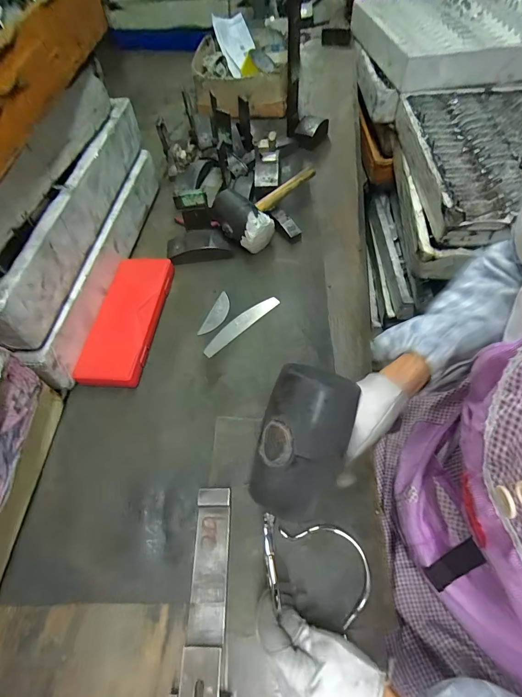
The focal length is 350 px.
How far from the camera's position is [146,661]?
1.214 ft

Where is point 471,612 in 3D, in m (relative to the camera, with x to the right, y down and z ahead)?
(0.231, 0.290, 0.388)

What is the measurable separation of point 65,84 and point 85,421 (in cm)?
48.5

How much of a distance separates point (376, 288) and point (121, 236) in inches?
35.98

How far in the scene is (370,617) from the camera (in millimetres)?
384

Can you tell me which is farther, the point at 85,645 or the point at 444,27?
the point at 444,27

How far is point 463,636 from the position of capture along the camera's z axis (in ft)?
1.37

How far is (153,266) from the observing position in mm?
640

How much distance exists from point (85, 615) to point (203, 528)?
154mm

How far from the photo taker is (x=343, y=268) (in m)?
0.66

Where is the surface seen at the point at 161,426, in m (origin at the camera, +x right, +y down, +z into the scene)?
(-0.144, 0.113, 0.510)

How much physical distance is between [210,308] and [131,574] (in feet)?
1.34

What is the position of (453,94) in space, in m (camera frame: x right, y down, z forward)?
(0.552, -0.729, 1.011)

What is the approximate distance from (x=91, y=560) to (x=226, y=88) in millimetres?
1020

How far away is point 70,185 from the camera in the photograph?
0.54 meters

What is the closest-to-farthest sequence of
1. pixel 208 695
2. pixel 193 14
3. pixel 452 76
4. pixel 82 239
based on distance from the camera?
pixel 208 695
pixel 82 239
pixel 452 76
pixel 193 14

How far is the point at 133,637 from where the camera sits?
38.1cm

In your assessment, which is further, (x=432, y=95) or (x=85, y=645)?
(x=432, y=95)

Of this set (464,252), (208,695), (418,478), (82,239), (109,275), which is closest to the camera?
(208,695)

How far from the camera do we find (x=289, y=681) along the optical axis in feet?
0.93

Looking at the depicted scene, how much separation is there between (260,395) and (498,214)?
0.68 meters

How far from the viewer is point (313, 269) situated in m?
0.65

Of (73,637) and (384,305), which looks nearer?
(73,637)
